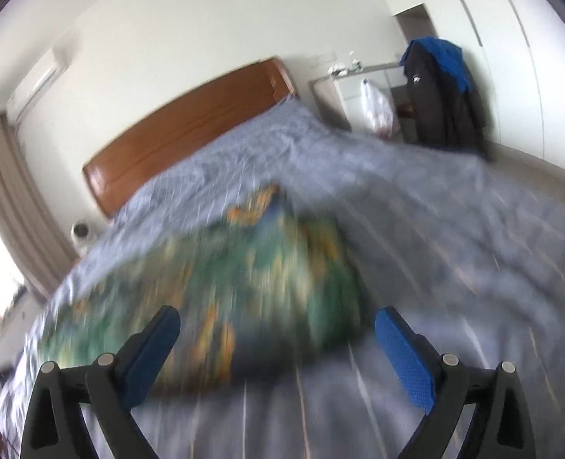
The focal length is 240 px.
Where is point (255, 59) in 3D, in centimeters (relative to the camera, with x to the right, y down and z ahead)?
(-20.6, -138.2, 158.3)

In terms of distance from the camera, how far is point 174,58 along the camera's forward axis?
1.445 metres

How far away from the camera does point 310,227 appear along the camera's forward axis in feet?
0.860

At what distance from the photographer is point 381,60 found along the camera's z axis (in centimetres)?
172.5

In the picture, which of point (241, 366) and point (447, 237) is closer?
point (241, 366)

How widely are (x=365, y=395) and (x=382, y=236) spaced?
19.9cm

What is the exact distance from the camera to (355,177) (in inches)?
17.26

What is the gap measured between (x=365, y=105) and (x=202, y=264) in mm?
1575

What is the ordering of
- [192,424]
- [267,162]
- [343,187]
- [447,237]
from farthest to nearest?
[267,162] > [343,187] > [447,237] > [192,424]

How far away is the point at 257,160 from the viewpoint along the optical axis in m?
1.063

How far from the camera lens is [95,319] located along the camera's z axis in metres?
0.241

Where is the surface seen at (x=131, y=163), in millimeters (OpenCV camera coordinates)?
(-1175, -534, 1564)

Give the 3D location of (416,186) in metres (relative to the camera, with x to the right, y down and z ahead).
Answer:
(0.206, -0.068, 0.323)

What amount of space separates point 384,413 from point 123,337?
251 millimetres

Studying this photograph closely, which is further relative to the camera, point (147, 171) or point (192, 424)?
point (147, 171)

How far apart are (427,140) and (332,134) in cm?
79.3

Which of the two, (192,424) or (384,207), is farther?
(384,207)

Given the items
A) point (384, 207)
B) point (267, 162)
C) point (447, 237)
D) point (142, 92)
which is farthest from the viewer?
point (142, 92)

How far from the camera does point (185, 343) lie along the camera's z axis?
0.599ft

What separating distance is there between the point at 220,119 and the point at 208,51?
2.186ft

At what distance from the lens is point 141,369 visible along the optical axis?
64 mm

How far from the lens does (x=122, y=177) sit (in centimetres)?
158.0

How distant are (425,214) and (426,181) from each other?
0.275 ft
